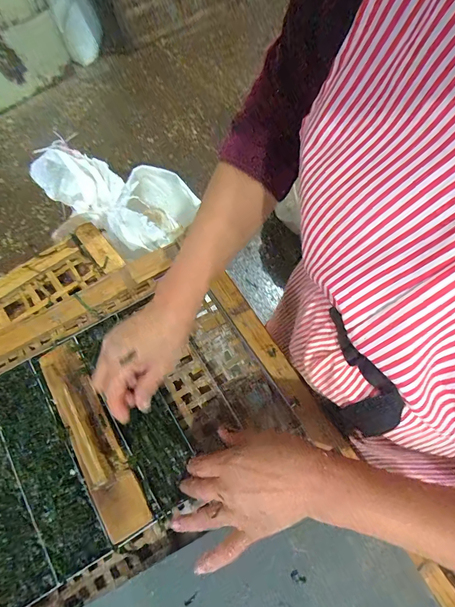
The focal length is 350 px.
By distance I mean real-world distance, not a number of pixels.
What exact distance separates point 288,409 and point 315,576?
0.167 meters

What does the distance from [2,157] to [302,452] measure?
2222 millimetres

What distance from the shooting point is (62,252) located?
0.539 meters

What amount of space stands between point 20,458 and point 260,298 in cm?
120.1

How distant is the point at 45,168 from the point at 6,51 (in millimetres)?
1821

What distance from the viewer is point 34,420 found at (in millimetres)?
401

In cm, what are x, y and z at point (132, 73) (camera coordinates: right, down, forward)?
(-55.5, -130.6, 203.5)

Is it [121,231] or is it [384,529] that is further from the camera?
[121,231]

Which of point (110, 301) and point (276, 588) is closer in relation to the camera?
point (276, 588)

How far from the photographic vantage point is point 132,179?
2.652ft

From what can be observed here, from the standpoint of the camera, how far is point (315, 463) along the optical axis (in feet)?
0.975

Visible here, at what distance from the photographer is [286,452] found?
0.307 meters

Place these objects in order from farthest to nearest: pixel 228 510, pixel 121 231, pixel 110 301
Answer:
pixel 121 231
pixel 110 301
pixel 228 510

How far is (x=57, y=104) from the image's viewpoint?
205.3cm

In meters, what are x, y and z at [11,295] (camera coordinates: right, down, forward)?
(-0.332, -0.011, 0.516)

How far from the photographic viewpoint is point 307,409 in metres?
0.421

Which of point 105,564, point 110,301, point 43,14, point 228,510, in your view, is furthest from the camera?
point 43,14

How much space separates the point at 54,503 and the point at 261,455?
0.242 m

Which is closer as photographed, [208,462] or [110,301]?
[208,462]

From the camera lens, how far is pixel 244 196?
359 mm

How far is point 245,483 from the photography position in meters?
0.302

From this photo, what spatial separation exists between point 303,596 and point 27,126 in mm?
2441

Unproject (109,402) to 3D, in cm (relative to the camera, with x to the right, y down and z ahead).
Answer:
(-12.1, 10.2, 34.1)
